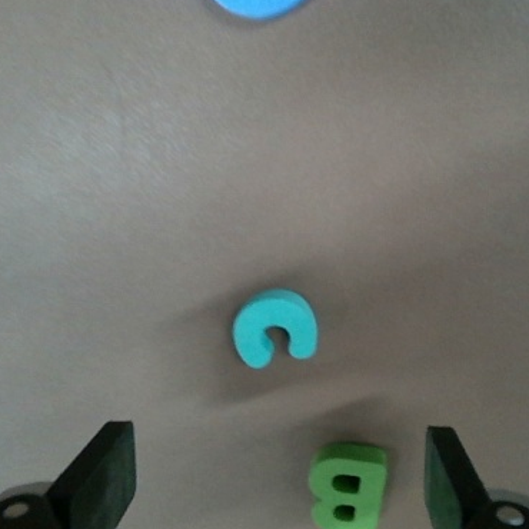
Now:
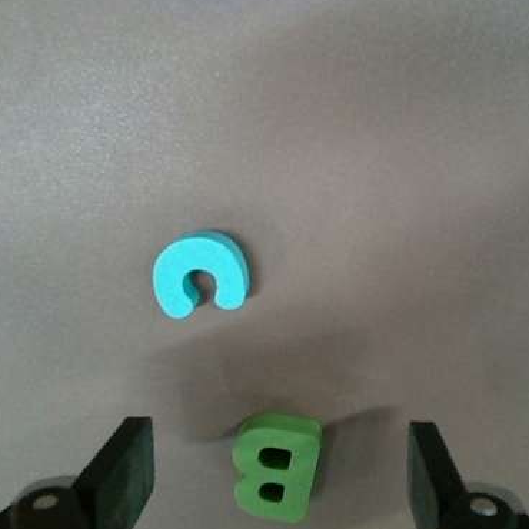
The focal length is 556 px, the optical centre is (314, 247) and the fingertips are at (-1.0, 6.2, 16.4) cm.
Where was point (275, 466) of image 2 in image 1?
[346, 490]
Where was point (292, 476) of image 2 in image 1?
[362, 499]
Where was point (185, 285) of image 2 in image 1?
[262, 339]
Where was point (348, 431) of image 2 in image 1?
[411, 457]
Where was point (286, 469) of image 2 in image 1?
[356, 493]
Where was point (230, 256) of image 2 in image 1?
[302, 315]
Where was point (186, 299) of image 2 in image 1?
[264, 351]
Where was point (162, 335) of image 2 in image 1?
[242, 380]
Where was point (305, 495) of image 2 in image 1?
[374, 515]
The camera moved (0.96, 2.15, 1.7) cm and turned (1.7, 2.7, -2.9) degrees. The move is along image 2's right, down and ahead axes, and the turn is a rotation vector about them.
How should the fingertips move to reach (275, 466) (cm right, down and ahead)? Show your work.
In image 1: (346, 490)
Lens distortion: small
With the camera's turn undone = (346, 490) rotated by (-1.7, -2.7, 2.9) degrees = (307, 510)
Shift in y = 510 - 466 = 44 px
Pixels from centre = 510 - 247 = 263 px
Depth = (focal length · move down - pixels from centre · move ahead) / shift = (556 · 2.15 - 263 · 1.7) / 44 = (1195.4 - 447.1) / 44 = 748.3 / 44 = 17.0 cm
Right of the camera = (x - centre x) · depth / focal length = (275 - 314) · 17.0 / 556 = -1.2 cm
Down from the camera = (y - centre y) · depth / focal length = (466 - 247) · 17.0 / 556 = 6.7 cm
Offset = (right, down, depth) - fingertips = (-1.2, 6.7, 17.0) - (-1.0, 6.2, 16.4) = (-0.2, 0.5, 0.6) cm
Between the fingers? maybe
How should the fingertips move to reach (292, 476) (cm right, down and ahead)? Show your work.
In image 1: (362, 499)
Lens distortion: small
With the camera's turn undone = (362, 499) rotated by (-1.7, -2.7, 2.9) degrees = (323, 520)
Shift in y = 520 - 476 = 44 px
Pixels from centre = 520 - 247 = 273 px
Depth = (focal length · move down - pixels from centre · move ahead) / shift = (556 · 2.15 - 273 · 1.7) / 44 = (1195.4 - 464.1) / 44 = 731.3 / 44 = 16.6 cm
Right of the camera = (x - centre x) · depth / focal length = (292 - 314) · 16.6 / 556 = -0.7 cm
Down from the camera = (y - centre y) · depth / focal length = (476 - 247) · 16.6 / 556 = 6.8 cm
Offset = (right, down, depth) - fingertips = (-0.7, 6.8, 16.6) - (-1.0, 6.2, 16.4) = (0.3, 0.6, 0.2) cm
Between the fingers? yes
